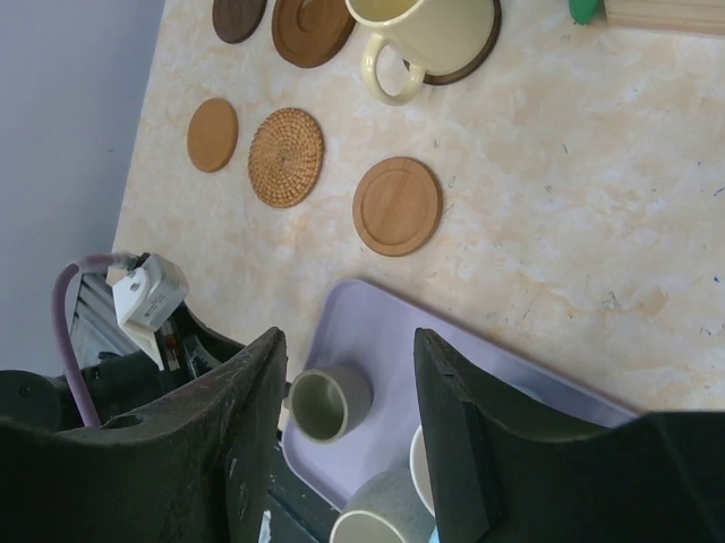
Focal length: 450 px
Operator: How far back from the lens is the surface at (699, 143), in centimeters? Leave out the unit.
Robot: 28.4
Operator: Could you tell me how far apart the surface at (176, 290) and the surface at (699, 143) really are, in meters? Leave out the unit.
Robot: 0.360
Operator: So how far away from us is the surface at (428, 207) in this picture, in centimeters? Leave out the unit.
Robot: 38.4
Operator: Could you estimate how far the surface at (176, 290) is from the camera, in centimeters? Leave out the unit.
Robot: 30.3
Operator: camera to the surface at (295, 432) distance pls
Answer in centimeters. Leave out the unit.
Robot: 47.3
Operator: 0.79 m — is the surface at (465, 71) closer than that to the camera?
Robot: yes
